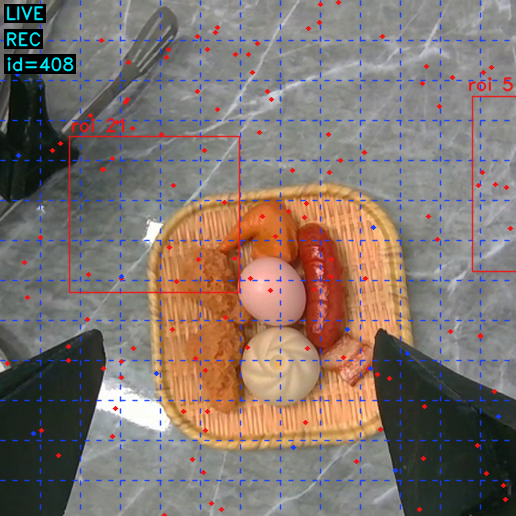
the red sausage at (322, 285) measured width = 1.2 inches.
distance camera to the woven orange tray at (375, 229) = 14.4 inches.
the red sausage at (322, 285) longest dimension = 3.7 inches.
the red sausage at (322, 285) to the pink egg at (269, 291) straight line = 1.6 inches.
